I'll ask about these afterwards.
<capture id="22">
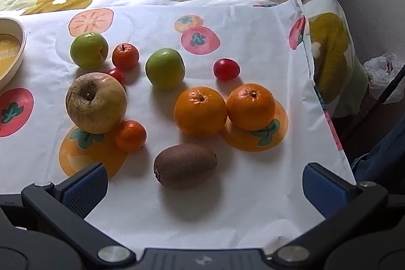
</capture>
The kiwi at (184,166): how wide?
About 4.6cm.

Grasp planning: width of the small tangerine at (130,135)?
About 3.6cm.

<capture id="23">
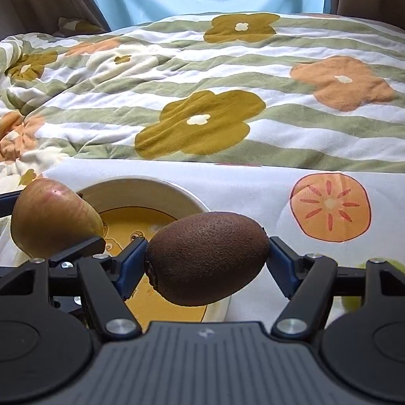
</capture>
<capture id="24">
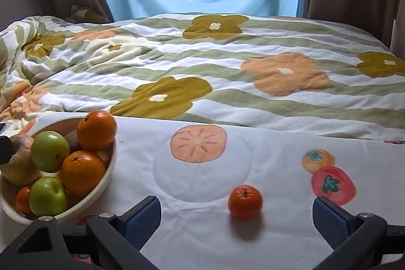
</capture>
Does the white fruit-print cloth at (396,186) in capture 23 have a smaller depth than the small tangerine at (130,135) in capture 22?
Yes.

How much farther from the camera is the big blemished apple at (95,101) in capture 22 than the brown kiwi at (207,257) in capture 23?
20.3cm.

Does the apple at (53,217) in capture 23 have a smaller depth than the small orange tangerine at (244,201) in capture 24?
Yes.

